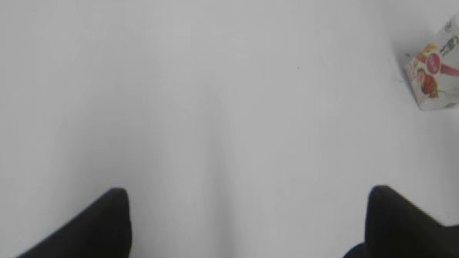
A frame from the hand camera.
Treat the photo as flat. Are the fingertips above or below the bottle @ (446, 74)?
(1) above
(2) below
(2)
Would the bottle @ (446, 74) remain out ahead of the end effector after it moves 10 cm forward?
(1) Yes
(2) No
(1)
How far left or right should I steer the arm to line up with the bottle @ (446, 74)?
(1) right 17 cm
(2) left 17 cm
(1)
